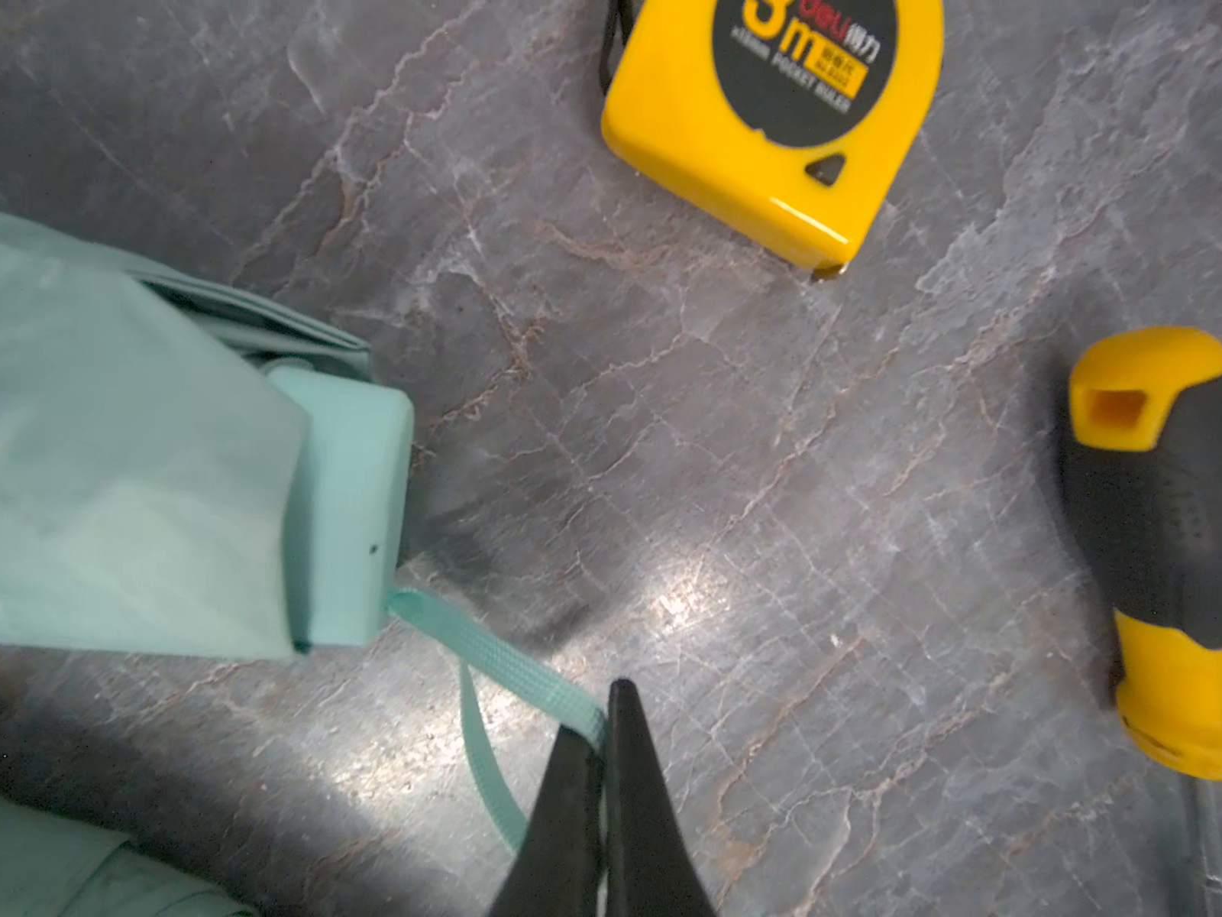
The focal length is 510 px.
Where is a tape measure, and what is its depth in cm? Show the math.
Location: (767, 100)
Edge pixels: (605, 138), (913, 138)
Apparent span = 913 - 605 = 308 px
Physical span ≈ 6.0 cm
Distance from the camera = focal length × physical span / apparent span = 510 × 6.0 / 308 = 9.9 cm
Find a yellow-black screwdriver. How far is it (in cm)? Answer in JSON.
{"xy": [1169, 504], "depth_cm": 11.0}
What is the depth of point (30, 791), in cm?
12.4
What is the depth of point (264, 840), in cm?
13.1
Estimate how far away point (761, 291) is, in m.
0.127
